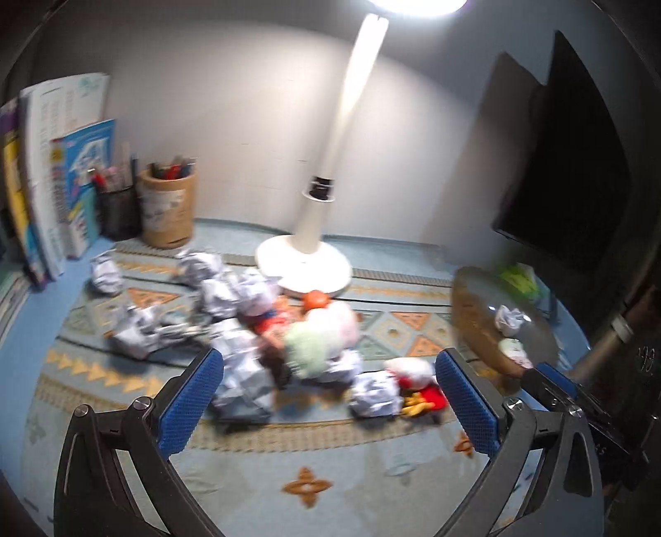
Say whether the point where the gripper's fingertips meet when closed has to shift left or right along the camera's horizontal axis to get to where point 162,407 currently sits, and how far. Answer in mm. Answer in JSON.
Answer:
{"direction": "left", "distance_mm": 55}

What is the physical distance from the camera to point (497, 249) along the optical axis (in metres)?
0.611

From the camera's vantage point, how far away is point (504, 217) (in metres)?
0.418

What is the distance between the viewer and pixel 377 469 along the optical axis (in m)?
0.196

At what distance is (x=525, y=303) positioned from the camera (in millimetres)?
430

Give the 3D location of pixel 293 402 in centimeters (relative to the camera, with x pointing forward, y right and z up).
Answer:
(23.9, -3.5, -13.1)

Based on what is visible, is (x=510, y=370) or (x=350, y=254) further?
(x=350, y=254)

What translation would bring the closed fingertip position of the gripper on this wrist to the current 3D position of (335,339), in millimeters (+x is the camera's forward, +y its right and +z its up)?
(117, 8, -29)

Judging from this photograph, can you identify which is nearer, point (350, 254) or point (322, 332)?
point (322, 332)

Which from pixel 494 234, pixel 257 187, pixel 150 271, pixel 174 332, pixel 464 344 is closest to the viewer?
pixel 174 332

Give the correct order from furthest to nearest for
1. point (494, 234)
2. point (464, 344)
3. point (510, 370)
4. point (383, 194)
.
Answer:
1. point (494, 234)
2. point (383, 194)
3. point (464, 344)
4. point (510, 370)

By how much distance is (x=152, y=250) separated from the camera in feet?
1.149

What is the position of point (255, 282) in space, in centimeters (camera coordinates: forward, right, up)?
(29.3, -8.6, -0.8)

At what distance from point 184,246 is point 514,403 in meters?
0.457

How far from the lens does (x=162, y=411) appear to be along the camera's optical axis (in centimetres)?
6.1

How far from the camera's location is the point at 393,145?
41.1 centimetres

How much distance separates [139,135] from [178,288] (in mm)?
294

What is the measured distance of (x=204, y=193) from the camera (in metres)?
0.410

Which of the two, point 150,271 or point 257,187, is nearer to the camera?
point 150,271

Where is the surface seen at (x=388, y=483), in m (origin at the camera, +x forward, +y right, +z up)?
(0.184, 0.060, -0.206)

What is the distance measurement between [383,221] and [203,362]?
47.3cm

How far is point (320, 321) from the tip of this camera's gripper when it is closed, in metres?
0.117

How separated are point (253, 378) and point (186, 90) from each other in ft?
1.433

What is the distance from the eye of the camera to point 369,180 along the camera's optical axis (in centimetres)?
45.0

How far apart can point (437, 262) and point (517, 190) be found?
10.21 inches

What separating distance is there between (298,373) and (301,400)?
6.2 centimetres

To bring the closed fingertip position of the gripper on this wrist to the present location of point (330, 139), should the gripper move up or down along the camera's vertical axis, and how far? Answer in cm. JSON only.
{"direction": "up", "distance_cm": 23.0}
